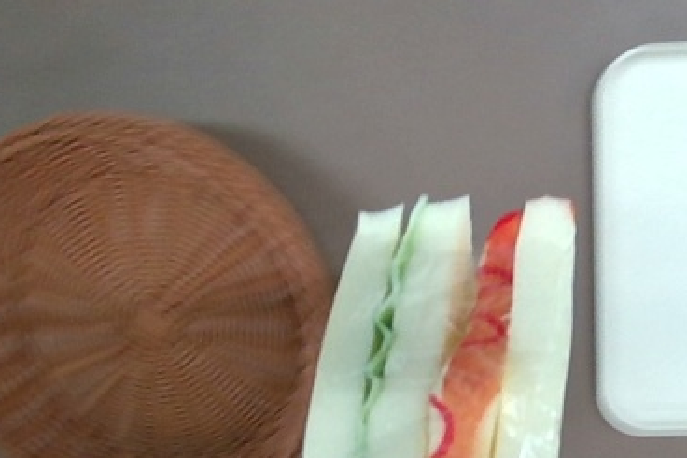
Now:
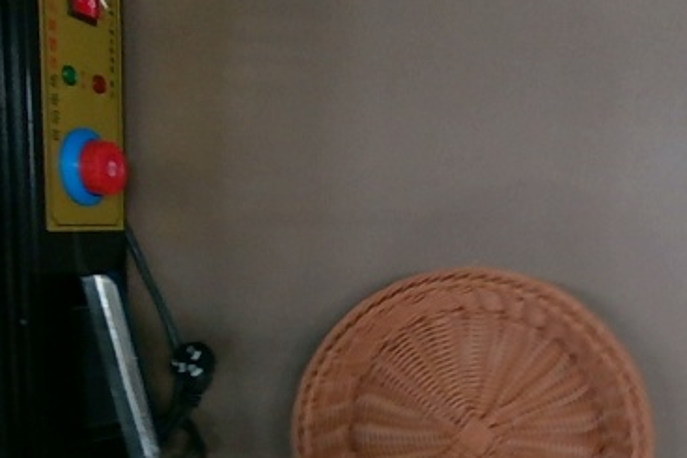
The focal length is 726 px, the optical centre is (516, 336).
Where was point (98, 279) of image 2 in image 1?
out of view
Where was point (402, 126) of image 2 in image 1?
out of view
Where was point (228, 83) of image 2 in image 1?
out of view
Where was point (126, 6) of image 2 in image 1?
out of view
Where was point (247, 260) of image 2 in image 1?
out of view
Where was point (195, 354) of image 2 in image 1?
out of view
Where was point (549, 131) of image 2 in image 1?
out of view
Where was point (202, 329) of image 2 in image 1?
out of view
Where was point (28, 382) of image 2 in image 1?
out of view
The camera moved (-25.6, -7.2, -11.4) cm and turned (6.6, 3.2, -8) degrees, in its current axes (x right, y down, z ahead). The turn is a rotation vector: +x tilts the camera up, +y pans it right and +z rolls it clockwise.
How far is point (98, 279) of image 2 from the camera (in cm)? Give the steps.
Same point in image 1: out of view, so can't triangulate
Depth by eye ≈ 53.2 cm
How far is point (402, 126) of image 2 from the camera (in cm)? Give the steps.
Same point in image 1: out of view, so can't triangulate
Depth by eye ≈ 60.2 cm
